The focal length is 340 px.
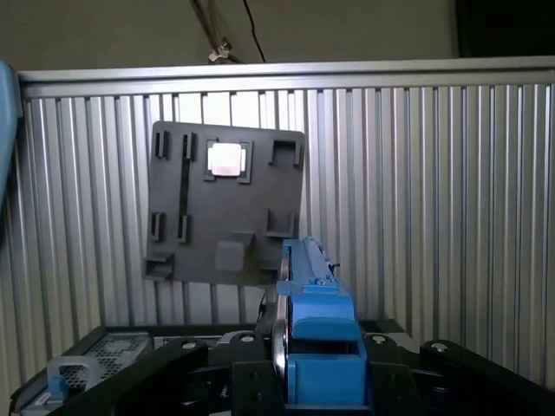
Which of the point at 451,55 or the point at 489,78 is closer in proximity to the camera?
the point at 489,78

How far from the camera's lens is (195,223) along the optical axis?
1.520 ft

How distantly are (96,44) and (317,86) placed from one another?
1122 millimetres

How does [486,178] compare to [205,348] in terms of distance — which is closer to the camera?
[205,348]

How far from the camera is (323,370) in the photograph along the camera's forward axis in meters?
0.089

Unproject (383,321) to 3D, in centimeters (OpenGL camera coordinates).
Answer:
(14.3, -15.2, -46.2)

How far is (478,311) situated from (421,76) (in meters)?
0.344

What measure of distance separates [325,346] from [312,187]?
14.98 inches

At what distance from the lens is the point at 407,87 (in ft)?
1.534

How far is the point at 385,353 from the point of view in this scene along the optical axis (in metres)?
0.096

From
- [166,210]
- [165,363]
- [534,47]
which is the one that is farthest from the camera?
[534,47]

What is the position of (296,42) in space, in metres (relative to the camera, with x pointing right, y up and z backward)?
(0.062, 0.606, -1.225)

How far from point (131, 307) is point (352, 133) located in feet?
1.295

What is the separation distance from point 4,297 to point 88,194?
19.0 cm

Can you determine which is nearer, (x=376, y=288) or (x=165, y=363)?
(x=165, y=363)

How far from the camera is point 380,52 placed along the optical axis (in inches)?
48.60

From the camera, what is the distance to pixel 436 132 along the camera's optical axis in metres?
0.473

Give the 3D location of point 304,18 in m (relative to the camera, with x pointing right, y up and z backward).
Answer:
(0.093, 0.695, -1.224)

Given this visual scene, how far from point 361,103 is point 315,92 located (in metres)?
0.065

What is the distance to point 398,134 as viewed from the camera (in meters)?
0.469

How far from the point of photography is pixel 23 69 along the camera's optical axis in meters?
1.226

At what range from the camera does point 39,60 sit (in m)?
1.221

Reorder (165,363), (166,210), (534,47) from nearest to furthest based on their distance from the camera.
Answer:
1. (165,363)
2. (166,210)
3. (534,47)
